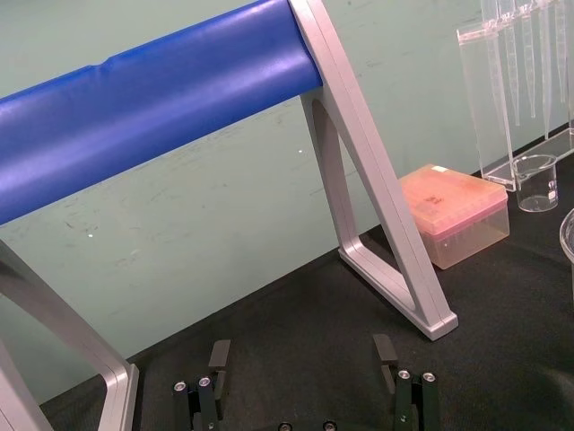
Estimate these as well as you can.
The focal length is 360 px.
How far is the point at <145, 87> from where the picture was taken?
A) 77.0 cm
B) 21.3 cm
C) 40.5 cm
B
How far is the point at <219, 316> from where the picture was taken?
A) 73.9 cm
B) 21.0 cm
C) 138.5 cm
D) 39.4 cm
D
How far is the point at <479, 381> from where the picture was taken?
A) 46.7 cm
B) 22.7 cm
B
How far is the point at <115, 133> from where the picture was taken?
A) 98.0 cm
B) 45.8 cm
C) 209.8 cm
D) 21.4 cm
D
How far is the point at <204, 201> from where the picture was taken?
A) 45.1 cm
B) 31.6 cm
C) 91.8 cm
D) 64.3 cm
D
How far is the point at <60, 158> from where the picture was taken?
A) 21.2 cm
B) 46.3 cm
A
